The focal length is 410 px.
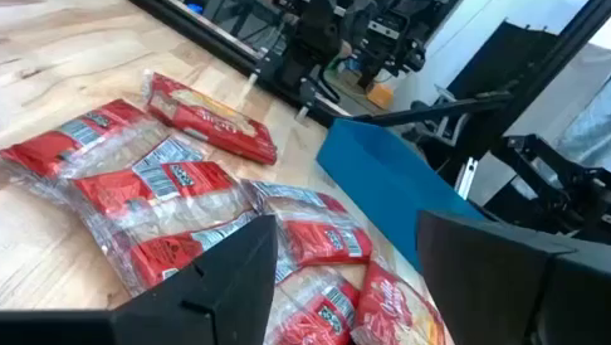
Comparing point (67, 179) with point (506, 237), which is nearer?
point (506, 237)

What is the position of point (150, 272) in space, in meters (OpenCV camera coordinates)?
(-0.097, 0.062, 0.256)

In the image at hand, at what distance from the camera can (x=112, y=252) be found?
0.253 m

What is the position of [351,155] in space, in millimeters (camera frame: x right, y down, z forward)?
(60, -22, 529)

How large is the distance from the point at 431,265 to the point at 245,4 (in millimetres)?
1585

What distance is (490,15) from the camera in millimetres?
2598

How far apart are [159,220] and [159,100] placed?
158mm

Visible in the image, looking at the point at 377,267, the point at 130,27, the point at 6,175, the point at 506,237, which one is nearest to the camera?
the point at 506,237

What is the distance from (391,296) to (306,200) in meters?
0.123

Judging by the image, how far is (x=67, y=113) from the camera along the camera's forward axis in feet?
1.073

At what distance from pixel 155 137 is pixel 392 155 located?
1.436ft

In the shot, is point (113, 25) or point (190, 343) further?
point (113, 25)

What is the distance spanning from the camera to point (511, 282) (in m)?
0.066

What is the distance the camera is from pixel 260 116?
54.9 cm

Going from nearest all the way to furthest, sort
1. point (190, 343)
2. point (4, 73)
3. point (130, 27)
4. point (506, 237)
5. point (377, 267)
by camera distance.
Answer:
point (190, 343) → point (506, 237) → point (4, 73) → point (377, 267) → point (130, 27)

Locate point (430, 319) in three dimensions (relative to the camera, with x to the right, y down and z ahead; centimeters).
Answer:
(12.1, 14.2, 39.9)

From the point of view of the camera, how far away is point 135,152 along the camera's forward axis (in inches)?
12.66

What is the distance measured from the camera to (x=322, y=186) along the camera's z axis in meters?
0.508

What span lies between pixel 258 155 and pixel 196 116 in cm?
8.0

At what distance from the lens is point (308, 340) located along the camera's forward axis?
0.940 feet

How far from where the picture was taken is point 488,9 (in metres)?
2.586

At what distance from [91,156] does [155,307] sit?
0.268m

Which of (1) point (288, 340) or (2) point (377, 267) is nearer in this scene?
(1) point (288, 340)
